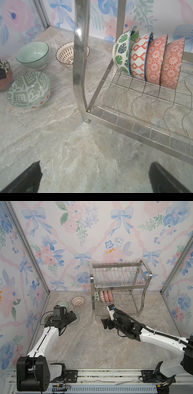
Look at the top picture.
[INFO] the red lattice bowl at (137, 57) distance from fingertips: 25.7 cm
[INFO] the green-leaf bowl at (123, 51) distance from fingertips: 26.0 cm
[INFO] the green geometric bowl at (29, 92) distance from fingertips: 35.7 cm
